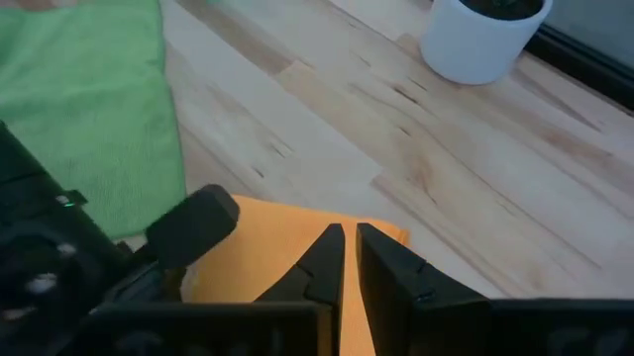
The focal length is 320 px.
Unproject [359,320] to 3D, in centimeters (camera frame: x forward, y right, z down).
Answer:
(23.4, 3.0, 10.3)

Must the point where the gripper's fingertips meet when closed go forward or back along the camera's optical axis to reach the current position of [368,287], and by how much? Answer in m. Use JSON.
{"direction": "back", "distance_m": 0.023}

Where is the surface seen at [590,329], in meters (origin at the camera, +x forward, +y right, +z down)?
(0.035, 0.030, 0.017)

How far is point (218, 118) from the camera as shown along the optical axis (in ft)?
1.015

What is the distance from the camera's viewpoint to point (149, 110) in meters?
0.307

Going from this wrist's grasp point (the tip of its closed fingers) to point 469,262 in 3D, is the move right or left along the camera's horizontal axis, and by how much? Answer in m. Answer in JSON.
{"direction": "right", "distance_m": 0.110}

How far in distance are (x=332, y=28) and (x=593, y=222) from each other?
0.318m

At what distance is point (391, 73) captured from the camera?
1.110 ft

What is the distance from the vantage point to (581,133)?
311 mm

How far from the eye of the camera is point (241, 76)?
33.2 cm

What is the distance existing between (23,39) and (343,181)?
37.9 centimetres

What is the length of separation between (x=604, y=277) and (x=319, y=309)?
0.321m

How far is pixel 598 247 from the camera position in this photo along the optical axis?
0.862 ft

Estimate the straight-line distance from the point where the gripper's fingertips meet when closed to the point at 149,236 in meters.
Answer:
0.103

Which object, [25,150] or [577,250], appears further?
[577,250]

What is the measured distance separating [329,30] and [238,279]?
0.930 ft

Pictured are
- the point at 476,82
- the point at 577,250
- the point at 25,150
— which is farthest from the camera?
the point at 476,82

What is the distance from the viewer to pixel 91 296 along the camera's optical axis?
0.503ft

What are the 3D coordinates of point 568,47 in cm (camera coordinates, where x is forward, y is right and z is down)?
(33.6, 26.4, -13.9)

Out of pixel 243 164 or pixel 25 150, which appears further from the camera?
pixel 243 164

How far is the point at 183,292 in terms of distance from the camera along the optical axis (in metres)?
0.237

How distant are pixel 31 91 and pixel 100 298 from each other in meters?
0.273

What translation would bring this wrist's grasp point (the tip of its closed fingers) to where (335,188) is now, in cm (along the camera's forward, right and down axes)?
(17.2, 0.4, -1.1)

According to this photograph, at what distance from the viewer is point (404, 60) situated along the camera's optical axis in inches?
13.64

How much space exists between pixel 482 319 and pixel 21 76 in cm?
44.4

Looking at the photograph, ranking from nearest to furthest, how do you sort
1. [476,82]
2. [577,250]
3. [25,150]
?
[25,150], [577,250], [476,82]
